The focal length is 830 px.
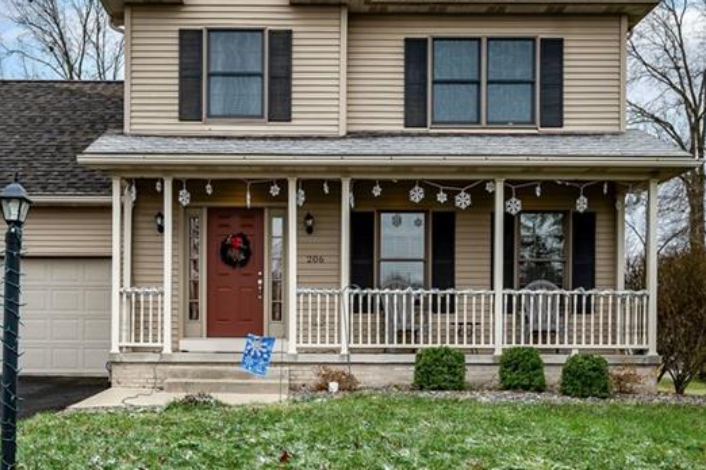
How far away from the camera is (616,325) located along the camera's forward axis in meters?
13.1

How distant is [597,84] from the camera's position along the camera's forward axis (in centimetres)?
1389

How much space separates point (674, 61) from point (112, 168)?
698 inches

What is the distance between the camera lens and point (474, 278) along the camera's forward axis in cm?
1362

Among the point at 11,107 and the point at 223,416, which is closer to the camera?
the point at 223,416

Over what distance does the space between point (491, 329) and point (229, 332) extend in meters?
4.05

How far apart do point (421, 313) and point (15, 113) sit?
28.6 feet

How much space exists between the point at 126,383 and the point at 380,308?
394 centimetres

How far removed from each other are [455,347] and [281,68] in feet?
16.4

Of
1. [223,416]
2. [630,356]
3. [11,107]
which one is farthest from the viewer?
[11,107]

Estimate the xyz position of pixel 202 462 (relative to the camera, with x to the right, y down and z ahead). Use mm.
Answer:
(-1222, 1819, 6749)

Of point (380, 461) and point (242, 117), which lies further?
point (242, 117)

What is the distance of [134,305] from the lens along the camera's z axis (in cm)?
1256

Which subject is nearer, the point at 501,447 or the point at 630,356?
the point at 501,447

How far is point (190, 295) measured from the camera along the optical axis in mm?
13197

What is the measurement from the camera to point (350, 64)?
13.5 meters

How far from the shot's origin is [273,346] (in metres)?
12.0

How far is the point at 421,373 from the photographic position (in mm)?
11899

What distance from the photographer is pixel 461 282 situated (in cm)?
1358

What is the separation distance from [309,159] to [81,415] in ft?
15.2

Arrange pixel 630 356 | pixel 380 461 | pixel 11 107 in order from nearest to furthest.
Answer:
pixel 380 461 < pixel 630 356 < pixel 11 107

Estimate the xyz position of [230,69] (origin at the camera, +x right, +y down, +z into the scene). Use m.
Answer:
(-1.96, -2.63, 13.03)

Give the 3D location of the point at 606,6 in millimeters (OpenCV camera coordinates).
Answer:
(3963, -3623, 13484)
